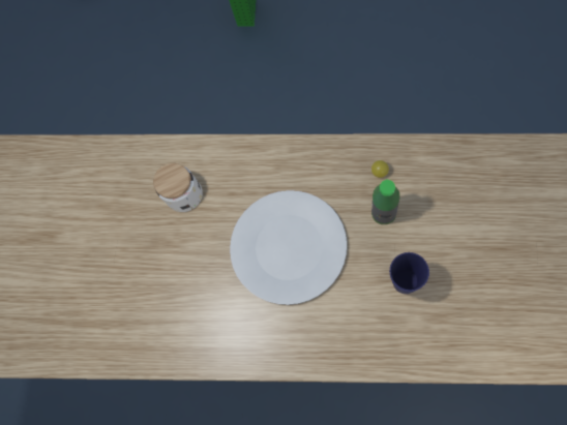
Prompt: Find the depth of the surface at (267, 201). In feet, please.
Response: 4.3 feet.

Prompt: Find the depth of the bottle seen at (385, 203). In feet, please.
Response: 3.8 feet.

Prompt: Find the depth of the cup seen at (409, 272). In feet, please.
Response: 4.1 feet.

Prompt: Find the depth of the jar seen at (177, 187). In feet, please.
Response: 4.2 feet.

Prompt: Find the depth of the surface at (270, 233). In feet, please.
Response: 4.3 feet.

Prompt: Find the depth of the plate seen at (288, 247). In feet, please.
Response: 4.3 feet.

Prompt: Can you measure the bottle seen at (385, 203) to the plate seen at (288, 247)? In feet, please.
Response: 0.8 feet.

